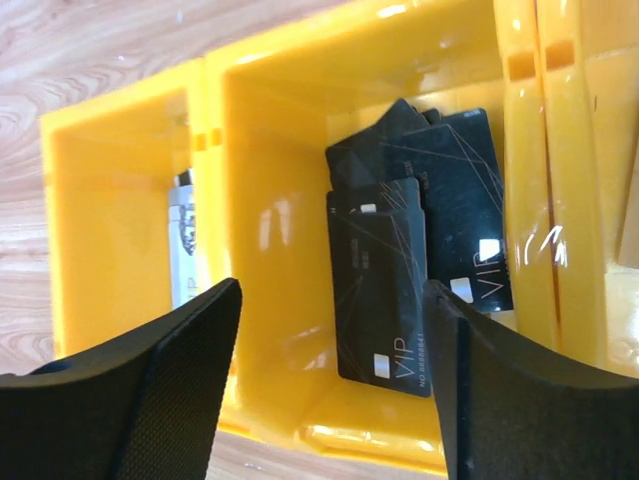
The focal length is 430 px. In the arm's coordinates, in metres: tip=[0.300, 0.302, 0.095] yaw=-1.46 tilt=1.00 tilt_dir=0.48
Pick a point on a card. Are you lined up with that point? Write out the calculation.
Card: at (353, 155)
Spot straight below the gripper: (394, 284)
Gap right in the picture: about -0.021 m
Gap up in the picture: about 0.062 m
Picture right, in the arm's axes = (cos(yaw), sin(yaw)) = (cos(-1.46), sin(-1.46)) = (0.111, -0.994)
Picture up, in the arm's axes = (-sin(yaw), cos(yaw)) = (0.994, 0.111)
Move = gap right * picture right + gap up * picture up = -0.021 * (0.111, -0.994) + 0.062 * (0.994, 0.111) = (0.059, 0.028) m
New position = tip + move = (0.300, 0.302) + (0.059, 0.028) = (0.359, 0.330) m
Length of the move = sqrt(0.059^2 + 0.028^2) = 0.065 m
Lined up (within 0.02 m)? 0.065 >= 0.02, so no
